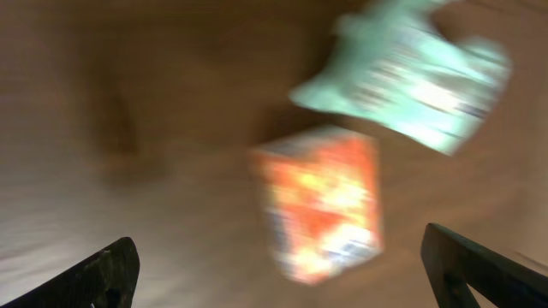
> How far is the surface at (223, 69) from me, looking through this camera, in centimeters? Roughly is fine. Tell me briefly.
The distance between the lens and the surface at (223, 69) is 14 centimeters.
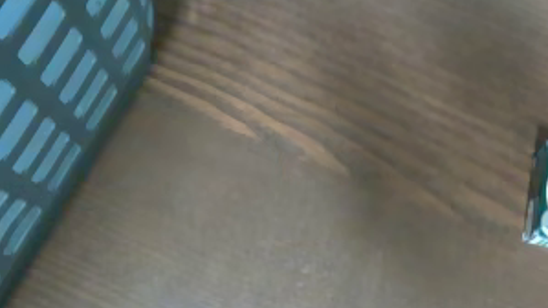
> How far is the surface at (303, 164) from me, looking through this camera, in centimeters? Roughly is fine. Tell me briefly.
The distance between the lens and the surface at (303, 164) is 38 centimeters.
